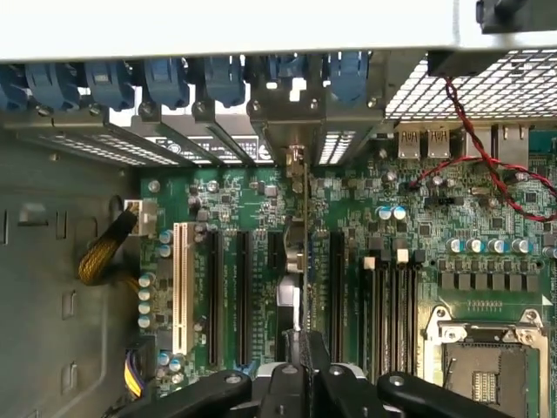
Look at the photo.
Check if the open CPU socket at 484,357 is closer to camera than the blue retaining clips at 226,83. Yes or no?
no
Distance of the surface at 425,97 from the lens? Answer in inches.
6.1 inches
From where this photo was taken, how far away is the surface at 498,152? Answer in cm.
19.3 centimetres
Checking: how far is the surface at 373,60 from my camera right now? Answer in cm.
11.4 centimetres
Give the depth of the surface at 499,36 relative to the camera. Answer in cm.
7.8 centimetres
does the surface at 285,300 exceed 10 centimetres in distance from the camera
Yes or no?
yes
